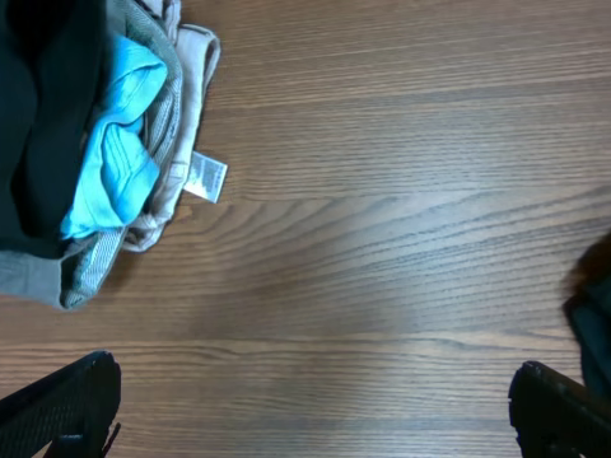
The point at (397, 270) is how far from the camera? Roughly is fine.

36 centimetres.

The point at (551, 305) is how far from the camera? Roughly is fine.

34 centimetres.

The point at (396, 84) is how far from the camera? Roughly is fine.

37 centimetres.

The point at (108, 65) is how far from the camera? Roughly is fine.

30 centimetres.

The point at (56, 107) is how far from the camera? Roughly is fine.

28 centimetres.

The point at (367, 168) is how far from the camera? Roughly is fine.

37 centimetres.

